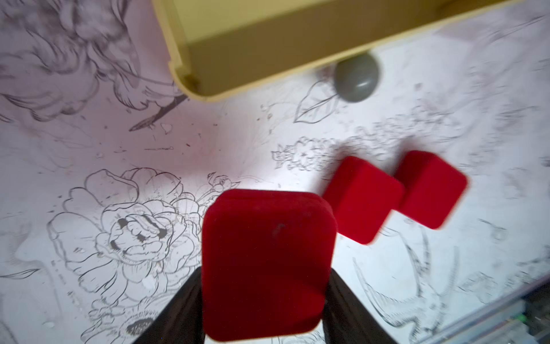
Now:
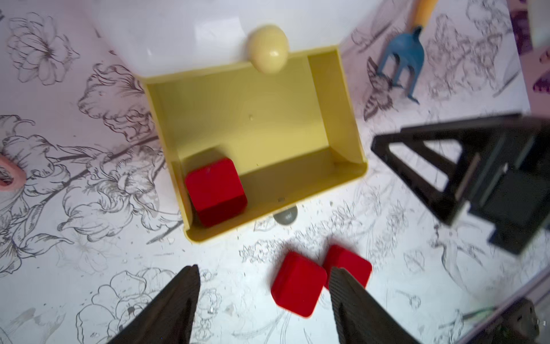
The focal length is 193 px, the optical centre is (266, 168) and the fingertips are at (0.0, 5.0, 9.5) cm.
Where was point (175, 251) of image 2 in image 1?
[175, 146]
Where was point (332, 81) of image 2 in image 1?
out of view
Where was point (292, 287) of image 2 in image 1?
[351, 203]
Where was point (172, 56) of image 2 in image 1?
out of view
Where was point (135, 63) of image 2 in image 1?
out of view
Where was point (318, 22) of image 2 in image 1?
out of view
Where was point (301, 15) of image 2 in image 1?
out of view
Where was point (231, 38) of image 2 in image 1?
out of view
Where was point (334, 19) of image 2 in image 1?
out of view
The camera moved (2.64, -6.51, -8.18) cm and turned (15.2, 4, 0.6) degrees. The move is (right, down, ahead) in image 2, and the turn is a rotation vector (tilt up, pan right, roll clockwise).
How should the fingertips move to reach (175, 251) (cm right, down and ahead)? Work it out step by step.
Same point in image 1: (175, 146)
Lens distortion: small, but non-square pixels can throw off triangulation
Estimated depth: about 21.6 cm
Right of the camera: about -10.2 cm
Down from the camera: about 8.7 cm
Offset = (right, down, depth) - fingertips = (-10.2, 8.7, 21.6) - (0.0, 5.0, 9.5) = (-10.2, 3.7, 12.1) cm
Between the fingers? no
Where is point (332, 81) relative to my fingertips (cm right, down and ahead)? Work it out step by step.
Same point in image 1: out of view, so can't triangulate
Estimated depth: about 21.9 cm
Right of the camera: about 7.5 cm
Down from the camera: about -9.3 cm
Offset = (right, down, depth) - fingertips = (7.5, -9.3, 21.9) - (0.0, 5.0, 9.5) = (7.5, -14.3, 12.4) cm
Between the fingers? no
